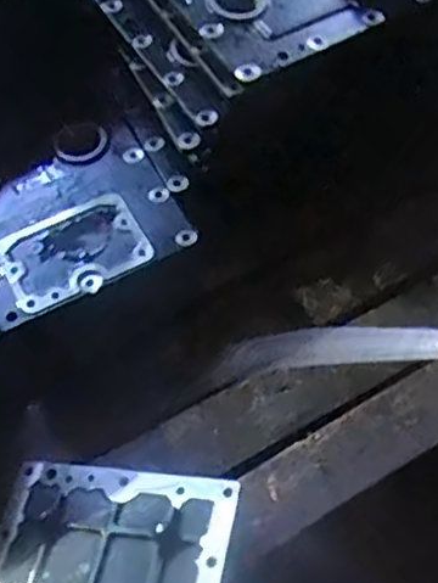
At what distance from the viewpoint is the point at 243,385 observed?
0.72 metres

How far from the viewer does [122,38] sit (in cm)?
73.7

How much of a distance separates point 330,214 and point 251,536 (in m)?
0.37

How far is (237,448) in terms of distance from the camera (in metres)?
0.71

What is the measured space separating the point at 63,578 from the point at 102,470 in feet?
0.32

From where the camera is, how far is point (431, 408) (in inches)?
28.09

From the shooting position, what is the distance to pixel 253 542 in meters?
0.67

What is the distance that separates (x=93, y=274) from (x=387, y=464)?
0.33 metres

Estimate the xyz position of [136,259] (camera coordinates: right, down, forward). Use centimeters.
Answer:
(-7.5, -2.9, 69.7)

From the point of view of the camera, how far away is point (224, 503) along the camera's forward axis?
614 millimetres

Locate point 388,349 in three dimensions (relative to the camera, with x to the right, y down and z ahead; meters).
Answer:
(0.109, 0.037, 0.468)

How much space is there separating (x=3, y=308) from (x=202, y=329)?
0.24 metres

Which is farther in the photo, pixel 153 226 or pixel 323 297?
pixel 323 297

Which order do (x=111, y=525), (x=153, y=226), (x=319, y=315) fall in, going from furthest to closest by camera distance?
(x=319, y=315), (x=153, y=226), (x=111, y=525)

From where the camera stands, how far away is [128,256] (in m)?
0.70

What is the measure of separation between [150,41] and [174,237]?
19.0cm

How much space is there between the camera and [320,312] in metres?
0.79

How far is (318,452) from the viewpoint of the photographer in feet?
2.27

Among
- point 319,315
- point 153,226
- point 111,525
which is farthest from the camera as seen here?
point 319,315

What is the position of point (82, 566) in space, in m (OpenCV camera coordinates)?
(-0.113, 0.229, 0.623)

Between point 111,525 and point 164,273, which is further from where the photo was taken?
point 164,273

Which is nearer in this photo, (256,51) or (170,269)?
(256,51)

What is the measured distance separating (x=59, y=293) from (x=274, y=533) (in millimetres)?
292
